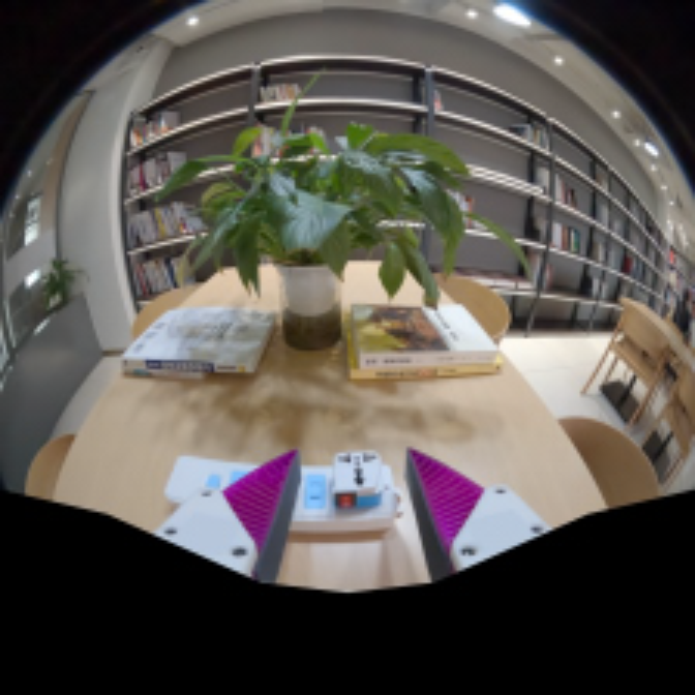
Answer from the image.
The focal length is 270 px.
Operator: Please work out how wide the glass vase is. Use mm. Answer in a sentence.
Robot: Measured across, the glass vase comes to 89 millimeters.
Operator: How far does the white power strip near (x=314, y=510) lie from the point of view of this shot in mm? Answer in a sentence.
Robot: The z-distance from the camera to the white power strip near (x=314, y=510) is 174 millimeters.
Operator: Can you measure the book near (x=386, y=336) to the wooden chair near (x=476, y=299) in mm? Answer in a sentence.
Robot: The distance of the book near (x=386, y=336) from the wooden chair near (x=476, y=299) is about 544 millimeters.
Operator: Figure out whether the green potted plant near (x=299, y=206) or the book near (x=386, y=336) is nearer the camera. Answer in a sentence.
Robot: Out of the book near (x=386, y=336) and the green potted plant near (x=299, y=206), closest to the camera is the green potted plant.
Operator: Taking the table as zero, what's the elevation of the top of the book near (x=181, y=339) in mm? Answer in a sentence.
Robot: The top of the book near (x=181, y=339) is 36 millimeters above the table.
